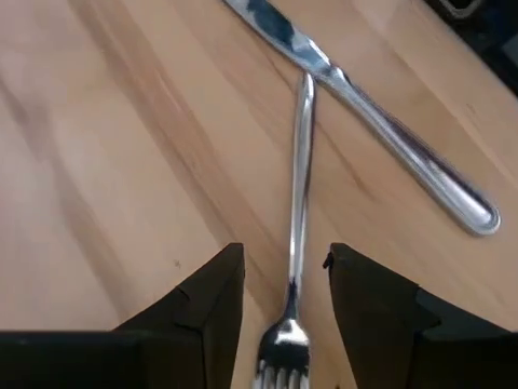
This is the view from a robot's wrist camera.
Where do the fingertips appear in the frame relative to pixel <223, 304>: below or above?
Above
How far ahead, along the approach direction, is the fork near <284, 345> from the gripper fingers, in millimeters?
About 13 mm
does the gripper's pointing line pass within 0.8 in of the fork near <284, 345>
No
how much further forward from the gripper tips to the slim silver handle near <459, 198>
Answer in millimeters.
About 63 mm
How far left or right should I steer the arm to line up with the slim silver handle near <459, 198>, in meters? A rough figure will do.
0.09 m to the right
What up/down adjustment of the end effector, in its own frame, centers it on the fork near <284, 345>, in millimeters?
47 mm down
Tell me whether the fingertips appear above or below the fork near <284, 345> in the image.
Above
